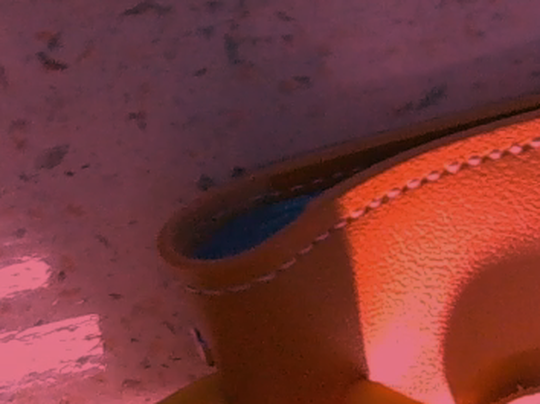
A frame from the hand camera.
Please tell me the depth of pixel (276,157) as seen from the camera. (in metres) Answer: Approximately 0.085 meters.
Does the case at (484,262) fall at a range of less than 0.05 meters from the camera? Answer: No.
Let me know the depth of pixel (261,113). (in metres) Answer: Approximately 0.082 meters.
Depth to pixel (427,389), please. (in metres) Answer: Approximately 0.091 meters.
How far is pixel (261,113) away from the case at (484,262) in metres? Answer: Approximately 0.038 meters.
